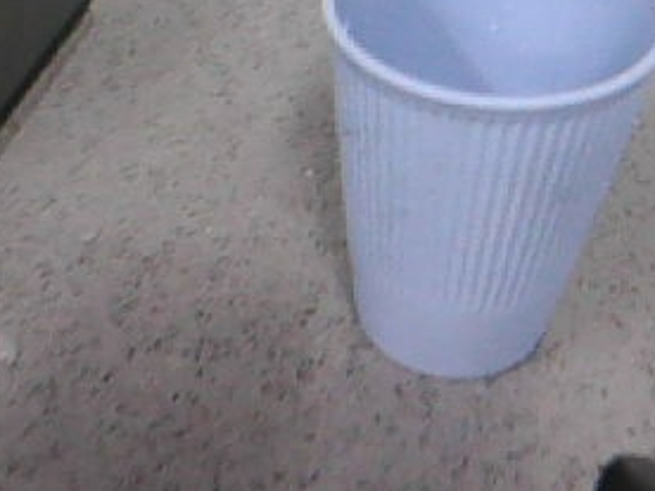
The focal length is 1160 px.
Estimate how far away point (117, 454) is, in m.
0.32
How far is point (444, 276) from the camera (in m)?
0.29
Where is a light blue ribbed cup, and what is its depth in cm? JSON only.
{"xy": [501, 43], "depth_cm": 31.3}
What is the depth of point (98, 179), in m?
0.40
